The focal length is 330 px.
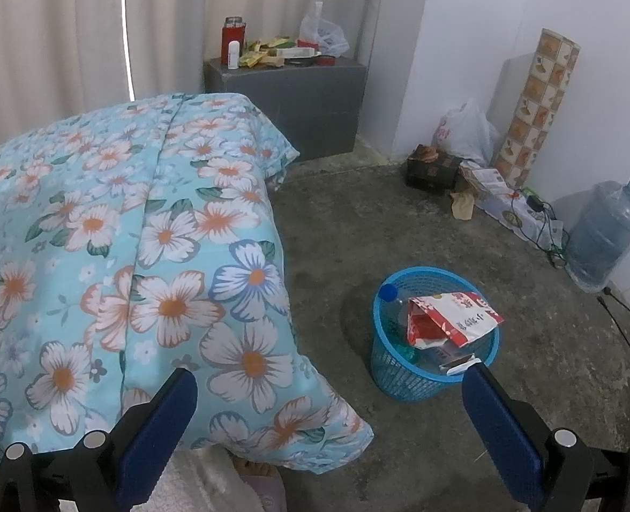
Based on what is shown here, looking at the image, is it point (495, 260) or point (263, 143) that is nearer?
point (263, 143)

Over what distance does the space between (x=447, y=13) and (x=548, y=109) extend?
0.536 metres

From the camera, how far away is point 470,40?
1.033m

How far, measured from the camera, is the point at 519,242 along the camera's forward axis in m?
1.083

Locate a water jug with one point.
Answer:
[604, 236]

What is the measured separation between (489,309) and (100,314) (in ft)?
1.985

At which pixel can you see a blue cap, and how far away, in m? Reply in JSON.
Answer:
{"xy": [388, 293], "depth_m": 0.596}

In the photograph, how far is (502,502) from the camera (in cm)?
48.1

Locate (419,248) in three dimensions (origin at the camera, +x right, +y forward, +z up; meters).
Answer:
(0.329, 1.005, 0.027)

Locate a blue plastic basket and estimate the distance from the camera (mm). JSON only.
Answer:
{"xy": [387, 360], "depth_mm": 552}

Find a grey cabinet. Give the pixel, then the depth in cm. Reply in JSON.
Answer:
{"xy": [309, 92], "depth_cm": 108.0}

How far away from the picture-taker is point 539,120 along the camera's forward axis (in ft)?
3.275

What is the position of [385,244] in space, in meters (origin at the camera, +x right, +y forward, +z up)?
(0.217, 1.002, 0.037)

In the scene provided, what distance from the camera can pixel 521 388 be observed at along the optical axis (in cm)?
67.4

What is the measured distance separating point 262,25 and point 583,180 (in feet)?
4.782

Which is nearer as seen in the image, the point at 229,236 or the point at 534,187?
the point at 229,236

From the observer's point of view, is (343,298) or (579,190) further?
(579,190)

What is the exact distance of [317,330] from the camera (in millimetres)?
773

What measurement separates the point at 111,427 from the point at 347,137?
1341 millimetres

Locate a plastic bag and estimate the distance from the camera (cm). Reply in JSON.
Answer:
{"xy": [465, 132], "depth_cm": 125.4}

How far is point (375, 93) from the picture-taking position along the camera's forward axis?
50.83 inches

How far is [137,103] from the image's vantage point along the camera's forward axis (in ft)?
1.612
